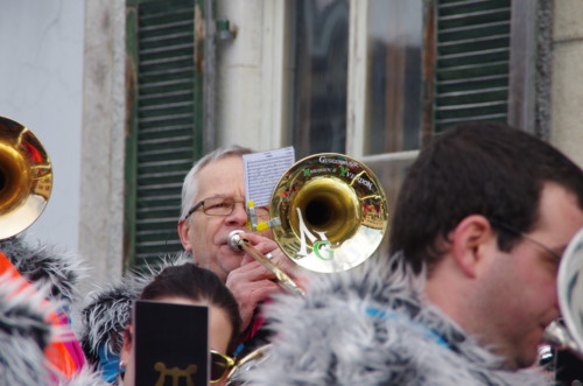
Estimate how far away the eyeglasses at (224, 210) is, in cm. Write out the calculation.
Edge pixels: (182, 217), (267, 214)
Actual size ≈ 15.8 cm
Size in the image = √((267 − 182)² + (217 − 214)²) = 85 px
Focal length ≈ 4840 px
Depth = focal length × actual size ÷ size in the image = 4840 × 15.8 ÷ 85 = 899.7 cm
